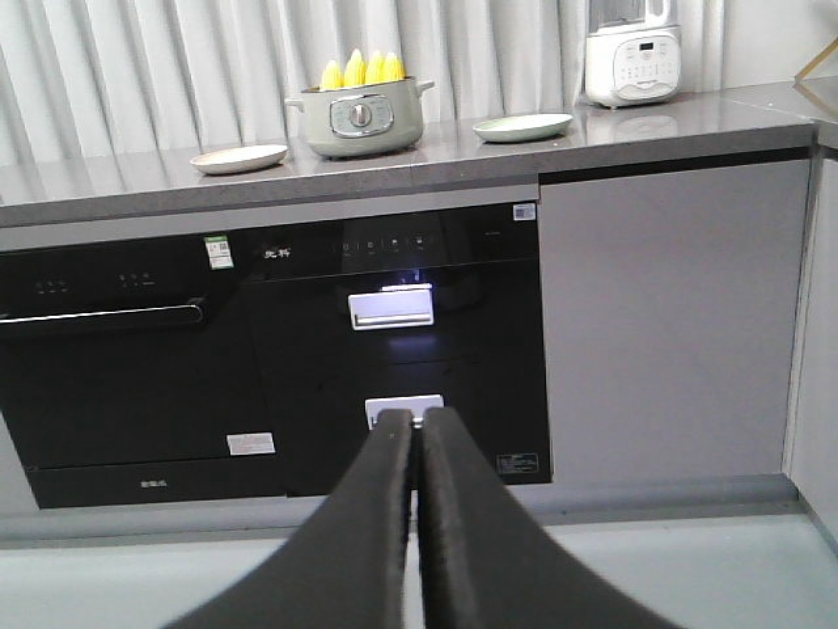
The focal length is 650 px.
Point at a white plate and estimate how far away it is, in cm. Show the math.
Position in the image: (540, 125)
Edges: (476, 132), (568, 124)
Span in pixels = sqrt((568 - 476)**2 + (132 - 124)**2) = 92 px
Physical span ~ 18.7 cm
Distance from the camera = focal length * physical span / span in pixels = 650 * 18.7 / 92 = 132.1 cm
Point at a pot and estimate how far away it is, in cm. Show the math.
Position in the image: (364, 118)
Edges: (359, 85), (366, 153)
Span in pixels = sqrt((366 - 359)**2 + (153 - 85)**2) = 68 px
Physical span ~ 12.4 cm
Distance from the camera = focal length * physical span / span in pixels = 650 * 12.4 / 68 = 118.5 cm
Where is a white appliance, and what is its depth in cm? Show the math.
Position in the image: (633, 45)
Edges: (587, 53), (680, 53)
Span in pixels = 680 - 587 = 93 px
Physical span ~ 20.4 cm
Distance from the camera = focal length * physical span / span in pixels = 650 * 20.4 / 93 = 142.6 cm
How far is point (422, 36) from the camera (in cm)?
167.1
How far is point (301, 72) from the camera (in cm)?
171.6
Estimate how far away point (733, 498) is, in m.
1.38
